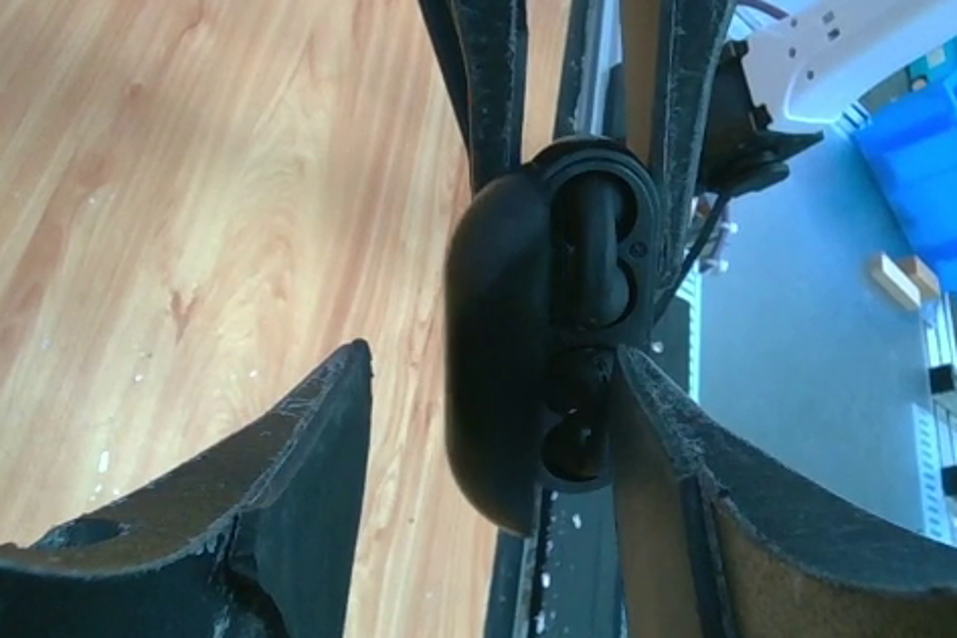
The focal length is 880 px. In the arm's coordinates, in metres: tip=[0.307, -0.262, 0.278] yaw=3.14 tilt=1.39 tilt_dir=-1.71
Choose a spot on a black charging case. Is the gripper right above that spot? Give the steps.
Black charging case: pixel (535, 351)
Going straight down, the gripper lands at: (488, 361)
Error right in the picture ≈ -0.003 m
Error up in the picture ≈ -0.003 m
Picture right, in the arm's axes = (cos(yaw), sin(yaw)) = (cos(3.14), sin(3.14)) = (-1.000, 0.002)
Picture up, in the arm's axes = (-sin(yaw), cos(yaw)) = (-0.002, -1.000)
Move = error right × picture right + error up × picture up = -0.003 × (-1.000, 0.002) + (-0.003) × (-0.002, -1.000) = (0.003, 0.003) m
New position = tip + move = (0.307, -0.262) + (0.003, 0.003) = (0.310, -0.259) m
Length of the move = √(0.003² + 0.003²) = 0.004 m
Lined up (within 0.02 m)? 0.004 < 0.02, so yes
